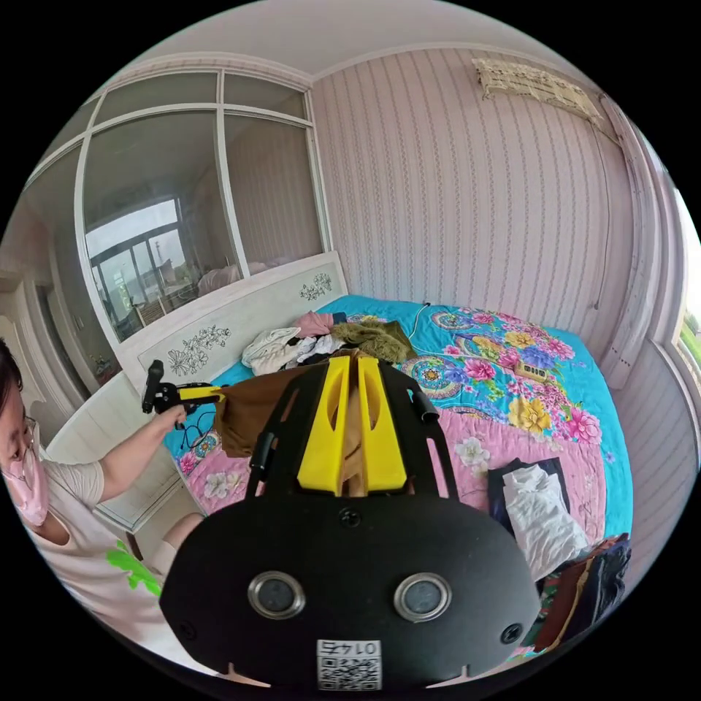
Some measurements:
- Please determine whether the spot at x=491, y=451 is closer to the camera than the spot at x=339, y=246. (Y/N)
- Y.
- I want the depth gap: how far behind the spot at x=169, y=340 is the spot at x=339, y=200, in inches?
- About 29.7 in.
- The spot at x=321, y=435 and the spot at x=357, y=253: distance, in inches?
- About 89.1 in.
